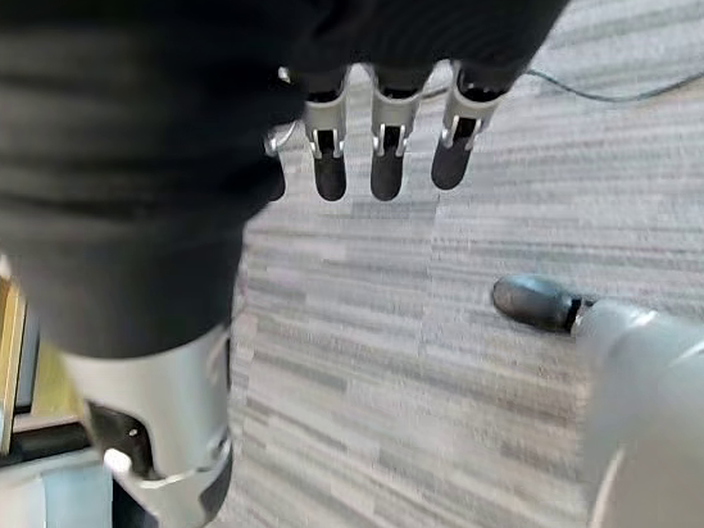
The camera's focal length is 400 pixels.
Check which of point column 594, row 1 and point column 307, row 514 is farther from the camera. Point column 307, row 514
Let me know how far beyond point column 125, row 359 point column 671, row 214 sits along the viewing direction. 48.2 centimeters
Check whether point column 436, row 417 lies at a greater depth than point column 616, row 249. Yes
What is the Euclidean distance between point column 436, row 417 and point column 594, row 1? 66.1 centimeters
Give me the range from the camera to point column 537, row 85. 64.4 centimeters
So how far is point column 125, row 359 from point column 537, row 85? 72.0 centimeters
